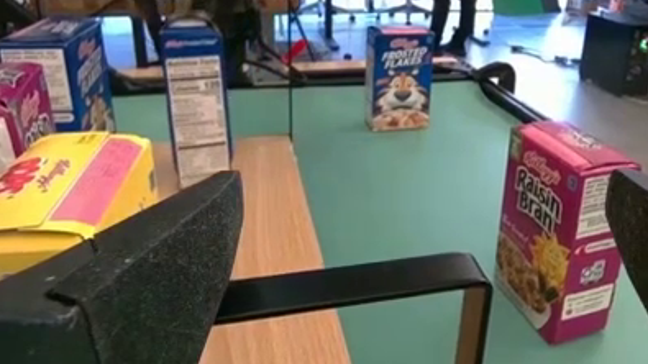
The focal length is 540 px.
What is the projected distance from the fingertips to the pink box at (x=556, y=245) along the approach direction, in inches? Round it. 7 inches along the approach axis.
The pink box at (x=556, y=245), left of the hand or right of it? I'm going with right.
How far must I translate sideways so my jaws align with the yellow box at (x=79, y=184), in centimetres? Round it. Close to 10 centimetres left.
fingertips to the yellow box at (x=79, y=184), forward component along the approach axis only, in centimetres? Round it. The yellow box at (x=79, y=184) is 4 centimetres ahead.
